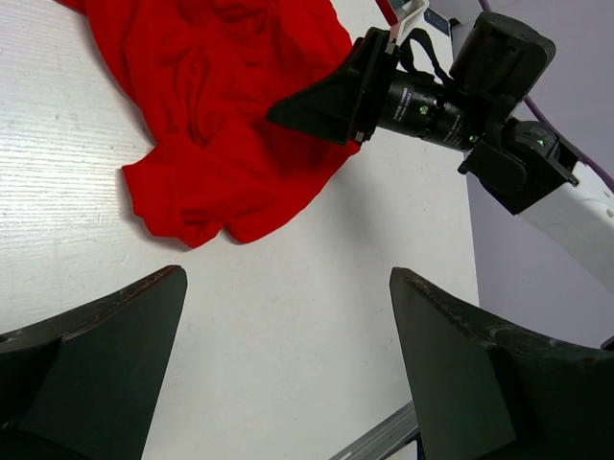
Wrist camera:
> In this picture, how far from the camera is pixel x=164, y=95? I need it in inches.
around 12.7 inches
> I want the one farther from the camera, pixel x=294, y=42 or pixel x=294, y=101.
pixel x=294, y=42
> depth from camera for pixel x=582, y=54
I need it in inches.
around 27.2 inches
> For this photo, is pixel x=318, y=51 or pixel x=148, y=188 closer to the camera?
pixel x=148, y=188
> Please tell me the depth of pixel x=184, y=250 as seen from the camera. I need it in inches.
around 13.7 inches
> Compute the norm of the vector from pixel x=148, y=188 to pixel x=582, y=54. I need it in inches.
around 31.8 inches
